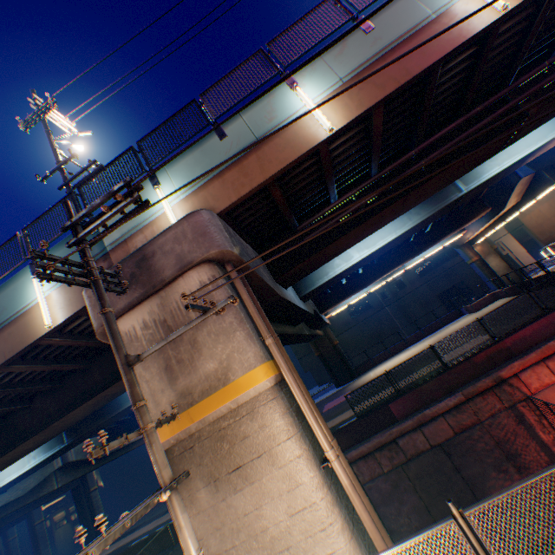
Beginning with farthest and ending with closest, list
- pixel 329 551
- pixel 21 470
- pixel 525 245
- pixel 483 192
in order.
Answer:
1. pixel 525 245
2. pixel 483 192
3. pixel 21 470
4. pixel 329 551

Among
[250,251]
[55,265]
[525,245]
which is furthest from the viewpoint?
[525,245]

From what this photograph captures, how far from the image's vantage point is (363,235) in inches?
460

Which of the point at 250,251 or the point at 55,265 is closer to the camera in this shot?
the point at 55,265

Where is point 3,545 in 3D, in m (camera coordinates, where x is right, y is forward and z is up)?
(-74.61, 75.44, -72.96)

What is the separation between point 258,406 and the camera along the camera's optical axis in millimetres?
5832

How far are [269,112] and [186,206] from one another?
11.9 feet

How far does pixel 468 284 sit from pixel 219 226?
47.1 m

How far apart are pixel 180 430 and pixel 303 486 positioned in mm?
2799

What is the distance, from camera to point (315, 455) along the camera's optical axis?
5.69 meters

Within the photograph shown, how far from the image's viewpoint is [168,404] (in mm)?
6277

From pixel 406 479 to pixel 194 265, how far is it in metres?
13.4

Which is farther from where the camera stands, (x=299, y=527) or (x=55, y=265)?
(x=299, y=527)

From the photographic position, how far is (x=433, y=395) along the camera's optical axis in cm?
1298

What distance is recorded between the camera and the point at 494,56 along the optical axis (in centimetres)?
870

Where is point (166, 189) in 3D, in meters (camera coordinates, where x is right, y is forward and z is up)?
(-3.36, 8.43, 2.67)

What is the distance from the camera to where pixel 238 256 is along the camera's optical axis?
283 inches

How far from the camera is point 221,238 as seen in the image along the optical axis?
6984 mm

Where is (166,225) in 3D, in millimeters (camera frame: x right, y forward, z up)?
(-3272, 8211, 1552)

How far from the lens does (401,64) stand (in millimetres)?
7344

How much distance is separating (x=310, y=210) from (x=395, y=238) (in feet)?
22.1

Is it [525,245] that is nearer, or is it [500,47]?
[500,47]

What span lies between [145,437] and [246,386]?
2098mm
